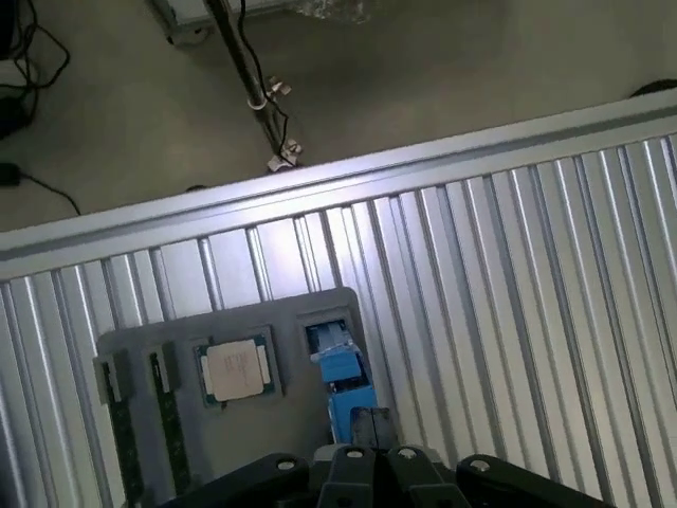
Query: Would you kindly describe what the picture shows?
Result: Seen from above, a grey holder with two green circuit sticks, a square processor and a blue part sits on a ribbed silver surface, with a black gripper at the bottom edge and cables on the floor beyond.
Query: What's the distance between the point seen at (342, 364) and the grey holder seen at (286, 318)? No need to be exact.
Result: 16 centimetres
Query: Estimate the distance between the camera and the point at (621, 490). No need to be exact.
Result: 34 centimetres
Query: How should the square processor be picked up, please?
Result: Gently, by its edges.
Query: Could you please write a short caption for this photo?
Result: A robot gripper hovers by a grey tray of computer parts on a ribbed metal surface.
